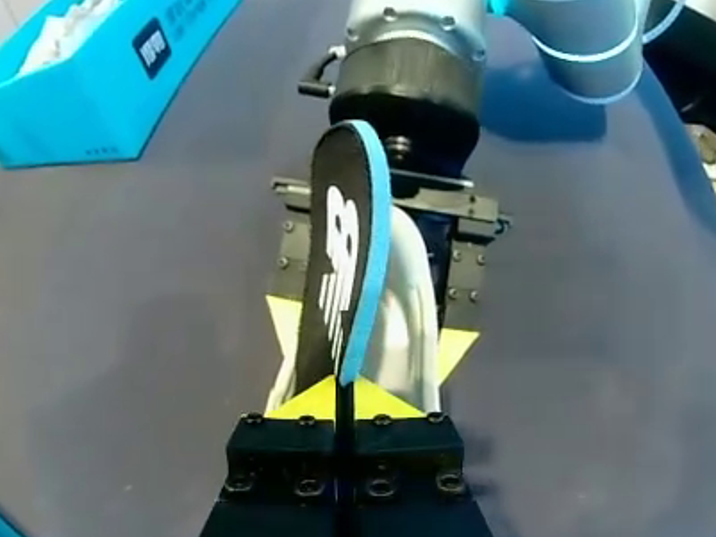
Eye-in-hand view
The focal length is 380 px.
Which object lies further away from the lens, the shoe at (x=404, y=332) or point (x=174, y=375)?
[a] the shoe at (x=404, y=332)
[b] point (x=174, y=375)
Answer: [b]
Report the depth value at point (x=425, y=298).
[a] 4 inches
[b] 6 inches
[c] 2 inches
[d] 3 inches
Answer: [b]
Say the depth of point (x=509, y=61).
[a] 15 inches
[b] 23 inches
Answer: [a]
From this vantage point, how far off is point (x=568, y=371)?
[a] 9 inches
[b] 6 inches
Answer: [a]
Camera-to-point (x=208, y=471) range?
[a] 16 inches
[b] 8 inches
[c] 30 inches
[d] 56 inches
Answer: [b]
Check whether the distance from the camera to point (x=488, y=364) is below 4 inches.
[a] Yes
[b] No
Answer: [b]
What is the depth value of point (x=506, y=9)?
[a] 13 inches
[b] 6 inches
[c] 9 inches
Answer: [c]
